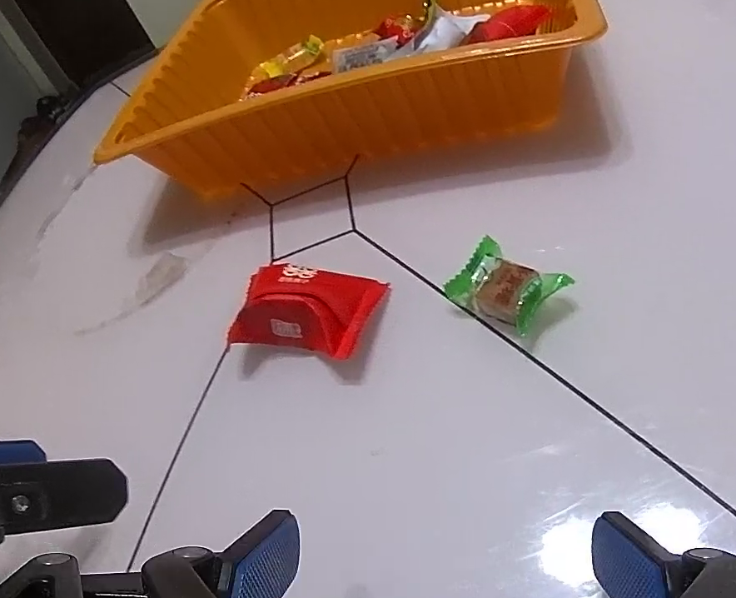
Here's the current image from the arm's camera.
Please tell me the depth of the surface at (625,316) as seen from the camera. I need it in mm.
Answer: About 226 mm from the camera.
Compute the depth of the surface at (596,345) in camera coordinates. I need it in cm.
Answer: It's roughly 22.4 cm from the lens.
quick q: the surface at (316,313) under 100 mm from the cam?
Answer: no
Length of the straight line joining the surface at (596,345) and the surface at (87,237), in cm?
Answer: approx 35.0 cm
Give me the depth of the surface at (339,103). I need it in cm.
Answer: Around 29.7 cm.
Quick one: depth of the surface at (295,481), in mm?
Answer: 235 mm.
